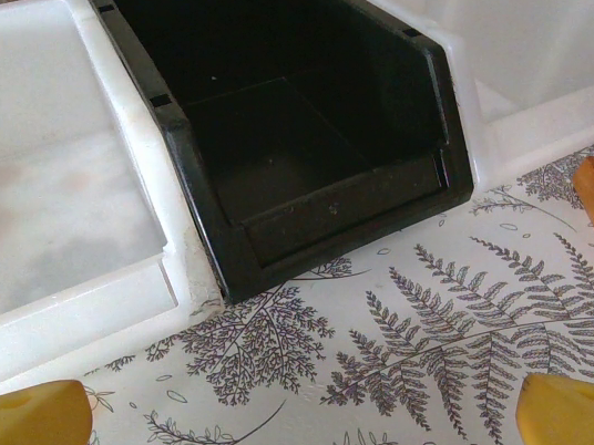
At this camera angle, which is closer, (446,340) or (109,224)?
(446,340)

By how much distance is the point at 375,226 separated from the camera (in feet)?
0.590

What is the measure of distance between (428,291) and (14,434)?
6.43 inches

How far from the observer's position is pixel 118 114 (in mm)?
157

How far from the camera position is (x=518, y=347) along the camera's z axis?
17.6 centimetres

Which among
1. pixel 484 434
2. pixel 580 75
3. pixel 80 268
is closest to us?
pixel 484 434

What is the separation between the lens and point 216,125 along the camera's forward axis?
0.901ft

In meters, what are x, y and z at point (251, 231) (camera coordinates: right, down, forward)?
(-0.017, 0.003, 0.157)

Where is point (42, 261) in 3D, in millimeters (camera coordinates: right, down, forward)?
(-121, 19, 204)

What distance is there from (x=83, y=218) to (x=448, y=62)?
190 millimetres

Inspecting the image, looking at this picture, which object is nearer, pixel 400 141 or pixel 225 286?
pixel 225 286

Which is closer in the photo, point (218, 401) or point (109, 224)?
point (218, 401)

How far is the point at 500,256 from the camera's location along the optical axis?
20.7 cm

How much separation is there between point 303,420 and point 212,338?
50 mm

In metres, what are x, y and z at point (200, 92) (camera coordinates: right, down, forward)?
(-0.064, -0.085, 0.286)

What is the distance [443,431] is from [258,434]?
0.221 feet

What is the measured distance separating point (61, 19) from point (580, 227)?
0.284 m

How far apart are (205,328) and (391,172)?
0.102m

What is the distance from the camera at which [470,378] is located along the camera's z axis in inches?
6.58

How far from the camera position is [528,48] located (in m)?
0.268

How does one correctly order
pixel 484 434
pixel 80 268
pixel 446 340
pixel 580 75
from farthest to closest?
1. pixel 580 75
2. pixel 80 268
3. pixel 446 340
4. pixel 484 434

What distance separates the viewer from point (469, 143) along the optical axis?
0.618ft

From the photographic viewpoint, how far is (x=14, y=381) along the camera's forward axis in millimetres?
136
